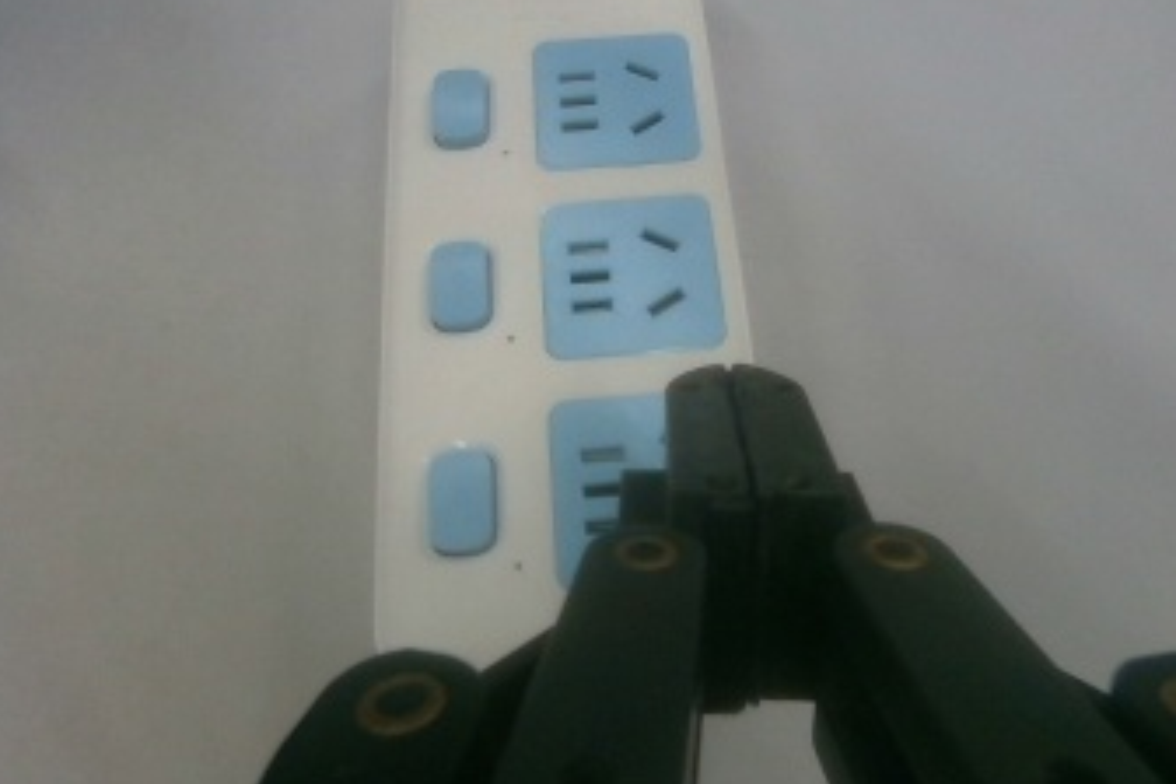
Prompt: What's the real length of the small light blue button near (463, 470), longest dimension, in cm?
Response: Roughly 1.8 cm.

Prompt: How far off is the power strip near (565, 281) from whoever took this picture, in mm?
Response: Close to 150 mm.

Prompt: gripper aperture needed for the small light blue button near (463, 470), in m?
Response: My estimate is 0.012 m.

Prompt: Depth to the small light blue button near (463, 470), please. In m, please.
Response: Maybe 0.135 m.

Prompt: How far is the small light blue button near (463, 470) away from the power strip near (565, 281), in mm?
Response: About 42 mm apart.

